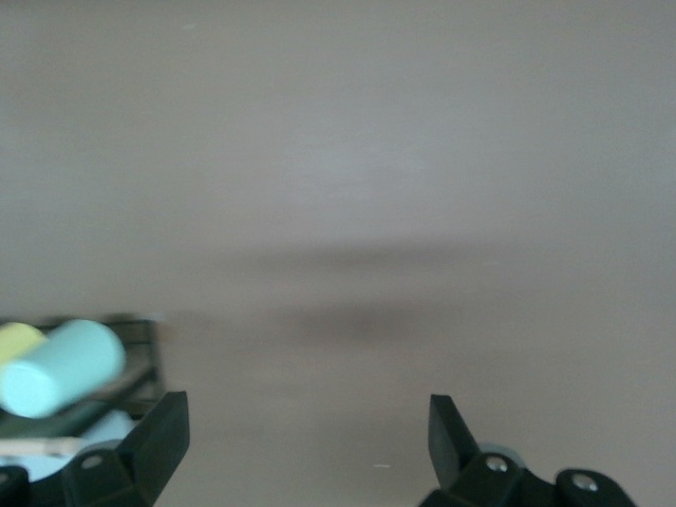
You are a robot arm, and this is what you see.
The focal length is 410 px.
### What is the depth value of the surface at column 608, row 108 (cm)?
46

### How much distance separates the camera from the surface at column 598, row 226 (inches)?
19

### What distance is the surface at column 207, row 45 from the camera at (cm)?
47

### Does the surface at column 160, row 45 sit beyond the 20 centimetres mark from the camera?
Yes.

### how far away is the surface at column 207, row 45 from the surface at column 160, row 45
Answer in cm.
6

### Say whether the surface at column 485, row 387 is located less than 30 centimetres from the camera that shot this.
No.

